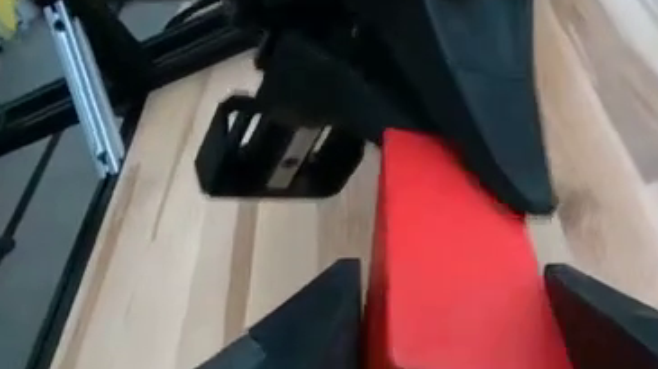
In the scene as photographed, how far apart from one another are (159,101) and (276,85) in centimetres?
43.4

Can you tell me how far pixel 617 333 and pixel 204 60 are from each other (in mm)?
539

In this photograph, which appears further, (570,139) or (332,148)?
(570,139)

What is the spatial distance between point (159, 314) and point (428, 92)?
0.29 m

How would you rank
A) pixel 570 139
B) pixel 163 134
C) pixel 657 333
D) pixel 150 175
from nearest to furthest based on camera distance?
1. pixel 657 333
2. pixel 570 139
3. pixel 150 175
4. pixel 163 134

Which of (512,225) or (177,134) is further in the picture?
(177,134)

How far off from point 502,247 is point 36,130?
0.62m

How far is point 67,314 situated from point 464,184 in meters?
0.37

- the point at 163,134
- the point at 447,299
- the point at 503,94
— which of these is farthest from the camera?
the point at 163,134

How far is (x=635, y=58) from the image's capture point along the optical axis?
12.50 inches

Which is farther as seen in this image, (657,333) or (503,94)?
(503,94)

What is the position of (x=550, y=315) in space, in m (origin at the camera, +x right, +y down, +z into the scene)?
(0.037, 0.022, 0.092)

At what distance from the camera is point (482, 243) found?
0.10 meters

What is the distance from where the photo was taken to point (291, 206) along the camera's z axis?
376 mm

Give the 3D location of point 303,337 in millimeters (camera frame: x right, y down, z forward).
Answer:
(-3, 20, 76)

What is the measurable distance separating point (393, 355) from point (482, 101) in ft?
0.21

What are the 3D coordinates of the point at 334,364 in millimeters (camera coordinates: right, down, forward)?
(1, 25, 81)

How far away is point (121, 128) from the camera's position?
56.2 cm

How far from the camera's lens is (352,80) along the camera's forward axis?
0.481 feet

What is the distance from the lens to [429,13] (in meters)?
0.12

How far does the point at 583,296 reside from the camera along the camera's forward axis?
0.08 meters

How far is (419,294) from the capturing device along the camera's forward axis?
9.0 cm

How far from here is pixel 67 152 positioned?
59.3 cm
